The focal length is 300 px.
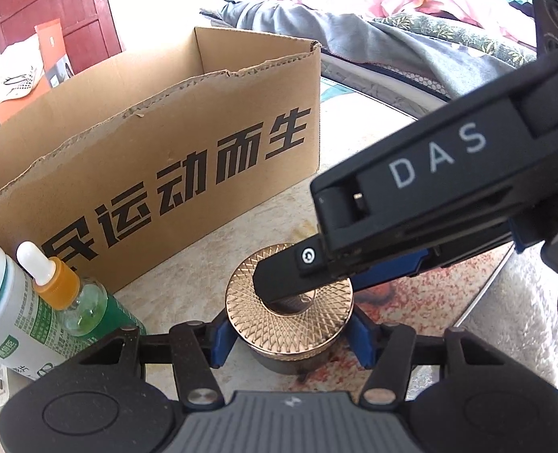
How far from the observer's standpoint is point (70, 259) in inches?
5.66

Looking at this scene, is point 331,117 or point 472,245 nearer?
point 472,245

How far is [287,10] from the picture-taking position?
0.579m

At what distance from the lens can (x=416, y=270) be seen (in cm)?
12.9

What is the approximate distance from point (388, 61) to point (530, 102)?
42.5cm

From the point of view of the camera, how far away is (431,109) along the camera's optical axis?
348 mm

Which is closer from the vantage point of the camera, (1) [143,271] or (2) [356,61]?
(1) [143,271]

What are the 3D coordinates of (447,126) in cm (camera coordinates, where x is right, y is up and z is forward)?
(2.9, 1.8, 4.5)

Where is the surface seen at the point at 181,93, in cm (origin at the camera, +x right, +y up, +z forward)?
(-4.9, 6.6, 13.3)

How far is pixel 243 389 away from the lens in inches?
5.47

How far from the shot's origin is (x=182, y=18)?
1.524 m

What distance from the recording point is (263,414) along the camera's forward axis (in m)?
0.054

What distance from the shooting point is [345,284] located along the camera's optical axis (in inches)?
4.87

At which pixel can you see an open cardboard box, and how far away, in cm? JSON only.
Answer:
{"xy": [161, 158], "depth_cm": 15.0}

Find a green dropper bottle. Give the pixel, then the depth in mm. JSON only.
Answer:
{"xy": [81, 307], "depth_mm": 111}

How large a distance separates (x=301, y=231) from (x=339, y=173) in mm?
147

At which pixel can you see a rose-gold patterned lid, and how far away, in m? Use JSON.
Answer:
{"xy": [289, 311], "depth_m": 0.118}

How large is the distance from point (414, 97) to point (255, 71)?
1.024ft

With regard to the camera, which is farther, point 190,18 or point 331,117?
point 190,18

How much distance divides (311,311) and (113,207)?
0.117 m
